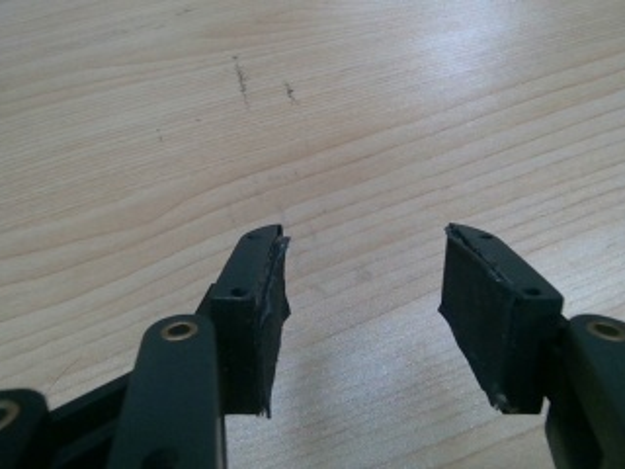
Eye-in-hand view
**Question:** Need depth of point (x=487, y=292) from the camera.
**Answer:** ~8.1 centimetres

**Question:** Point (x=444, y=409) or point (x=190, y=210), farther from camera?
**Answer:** point (x=190, y=210)

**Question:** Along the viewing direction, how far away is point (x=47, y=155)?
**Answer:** ~20.1 centimetres

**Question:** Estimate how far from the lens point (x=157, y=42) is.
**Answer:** ~23.8 centimetres

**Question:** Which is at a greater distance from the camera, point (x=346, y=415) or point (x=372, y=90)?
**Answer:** point (x=372, y=90)

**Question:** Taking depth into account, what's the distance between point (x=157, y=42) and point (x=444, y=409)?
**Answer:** ~23.3 centimetres

